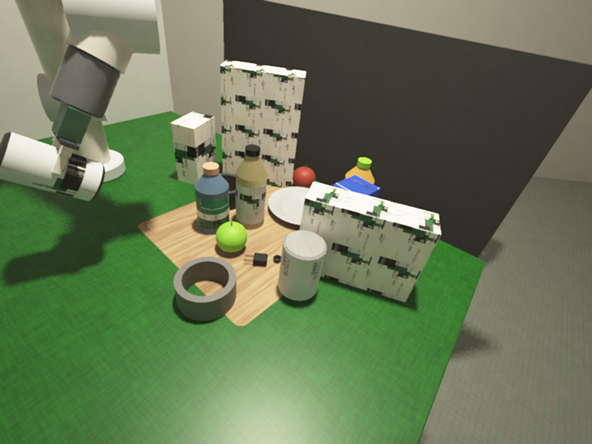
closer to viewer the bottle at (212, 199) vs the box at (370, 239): the box
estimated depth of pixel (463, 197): 96.0 cm
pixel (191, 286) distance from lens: 55.5 cm
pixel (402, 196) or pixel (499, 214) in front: pixel (499, 214)
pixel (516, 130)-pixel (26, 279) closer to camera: pixel (26, 279)
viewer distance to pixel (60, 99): 42.4 cm
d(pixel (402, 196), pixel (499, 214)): 29.3 cm
